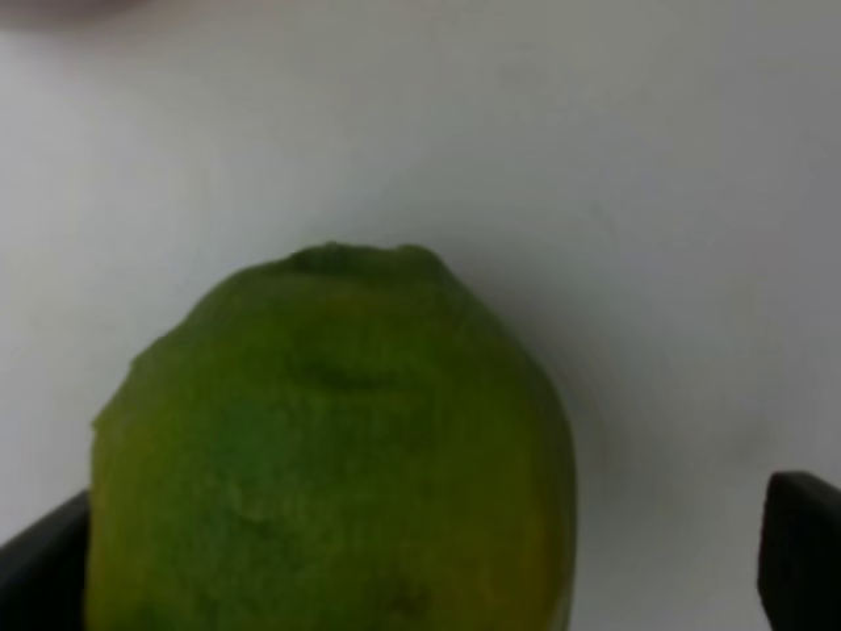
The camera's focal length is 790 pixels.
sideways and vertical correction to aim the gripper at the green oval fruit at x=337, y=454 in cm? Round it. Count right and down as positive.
-1, -3
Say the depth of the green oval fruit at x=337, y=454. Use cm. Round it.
8
